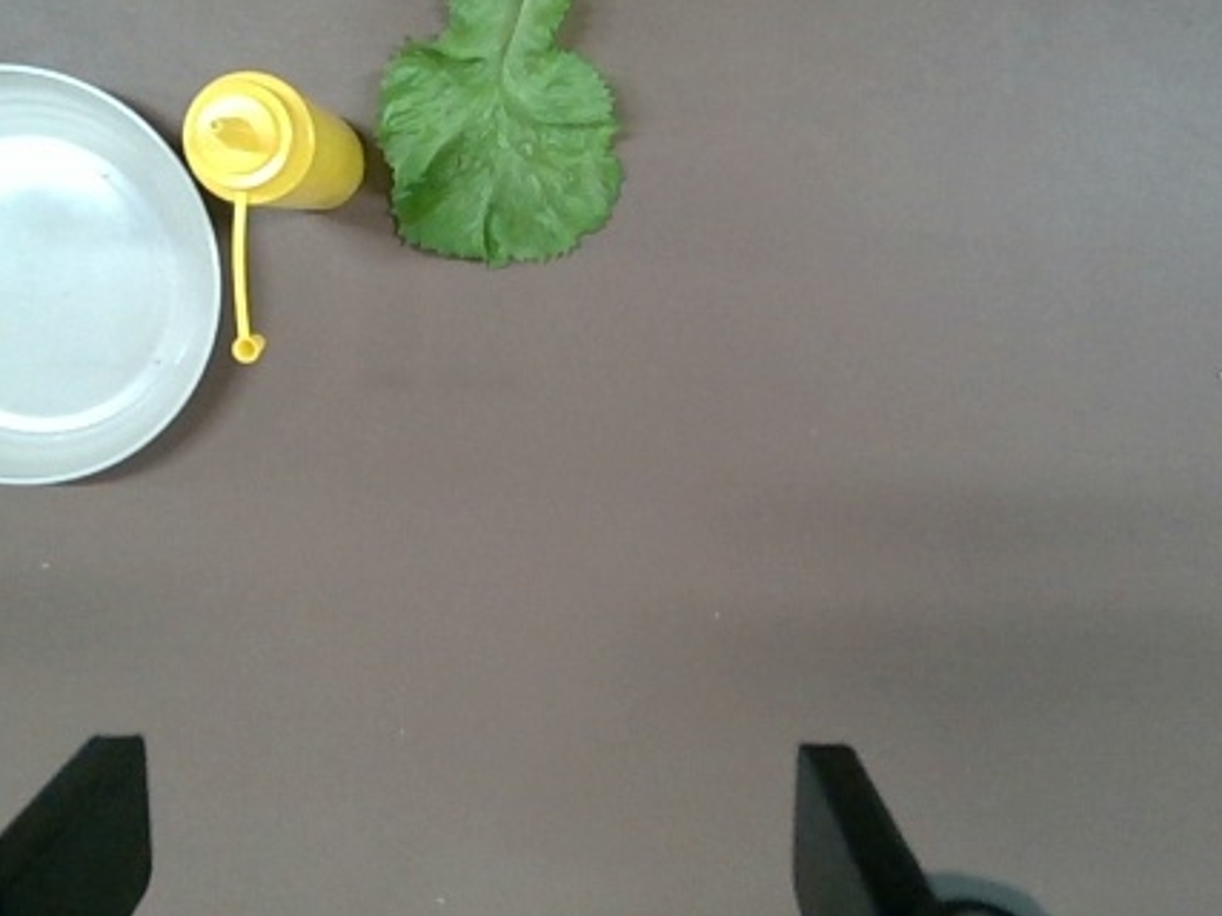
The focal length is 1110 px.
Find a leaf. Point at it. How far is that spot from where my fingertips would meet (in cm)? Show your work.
Where the fingertips would meet: at (481, 769), depth ~ 16.4 cm
Leaf: at (499, 118), depth ~ 52.6 cm
Forward = object depth - fingertip depth = 52.6 - 16.4 = 36.2 cm
Right of the fingertips ~ -1.5 cm
Down from the fingertips ~ -17.7 cm
Total distance = sqrt(forward**2 + right**2 + down**2) = sqrt(36.2**2 + (-1.5)**2 + (-17.7)**2) = 40.3 cm
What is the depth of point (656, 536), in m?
0.565
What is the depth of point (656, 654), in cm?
57.2
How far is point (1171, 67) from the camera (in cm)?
53.9
